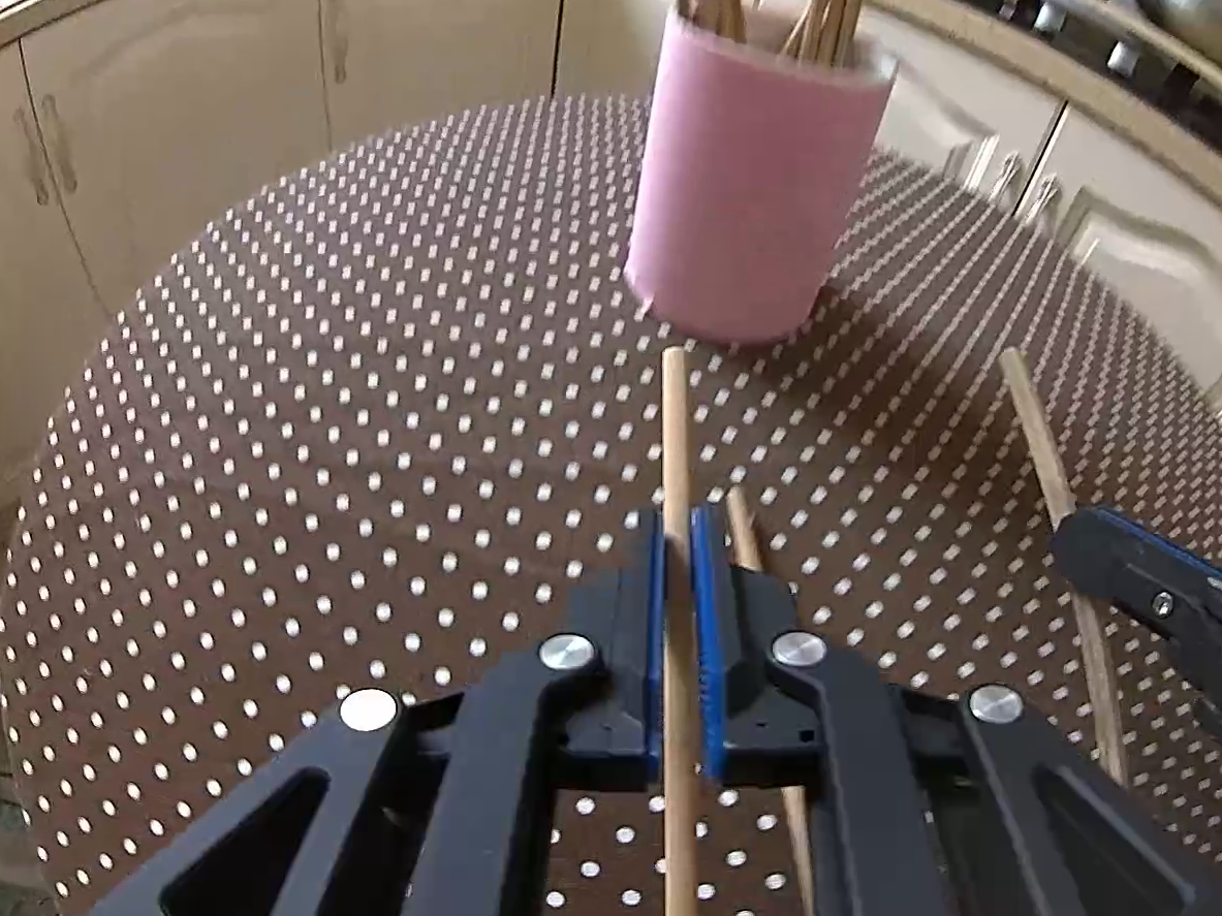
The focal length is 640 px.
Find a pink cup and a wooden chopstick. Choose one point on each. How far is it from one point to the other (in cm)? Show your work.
Pink cup: pixel (759, 143), depth ≈ 18.9 cm
Wooden chopstick: pixel (743, 515), depth ≈ 19.1 cm
Gap in the image plane ≈ 11.6 cm
Depth gap = 19.1 - 18.9 = 0.2 cm
Straight-line distance = sqrt(gap in the image plane^2 + depth gap^2) = sqrt(11.6^2 + 0.2^2) = 11.6 cm
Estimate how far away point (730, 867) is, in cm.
11.7
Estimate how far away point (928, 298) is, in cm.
29.5
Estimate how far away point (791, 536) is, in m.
0.190
